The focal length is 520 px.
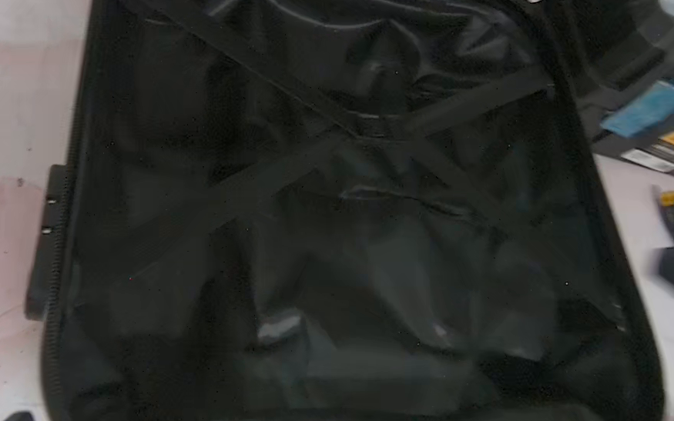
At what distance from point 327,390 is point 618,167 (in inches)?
20.14

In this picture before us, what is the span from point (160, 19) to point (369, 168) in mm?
194

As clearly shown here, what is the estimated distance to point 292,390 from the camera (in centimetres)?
32.5

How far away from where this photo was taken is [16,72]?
368 millimetres

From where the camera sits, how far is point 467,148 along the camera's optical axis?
1.511 feet

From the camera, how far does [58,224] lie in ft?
0.834

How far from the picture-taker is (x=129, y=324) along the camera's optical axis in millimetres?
299

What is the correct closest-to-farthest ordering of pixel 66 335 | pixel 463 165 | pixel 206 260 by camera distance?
pixel 66 335 < pixel 206 260 < pixel 463 165

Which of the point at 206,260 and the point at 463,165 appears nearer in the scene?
the point at 206,260

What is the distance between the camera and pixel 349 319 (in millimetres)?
360

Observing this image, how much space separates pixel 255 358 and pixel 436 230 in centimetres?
17.4

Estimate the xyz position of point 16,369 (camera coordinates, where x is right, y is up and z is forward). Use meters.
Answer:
(-0.195, -0.089, 0.313)

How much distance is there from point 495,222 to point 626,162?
35.6 cm

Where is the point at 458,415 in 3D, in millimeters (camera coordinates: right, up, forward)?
(74, -118, 349)

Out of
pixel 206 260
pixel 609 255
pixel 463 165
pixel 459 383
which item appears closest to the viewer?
pixel 206 260

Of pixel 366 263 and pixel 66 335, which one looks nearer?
pixel 66 335

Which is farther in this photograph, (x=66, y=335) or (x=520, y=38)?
(x=520, y=38)

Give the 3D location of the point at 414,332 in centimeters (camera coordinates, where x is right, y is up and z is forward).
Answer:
(5.2, -7.8, 38.0)

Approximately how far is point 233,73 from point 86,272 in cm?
18.9

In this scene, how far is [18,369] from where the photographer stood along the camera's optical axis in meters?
0.314

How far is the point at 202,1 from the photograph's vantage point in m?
0.392

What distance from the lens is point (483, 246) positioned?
43.1cm

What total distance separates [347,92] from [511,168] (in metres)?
0.156
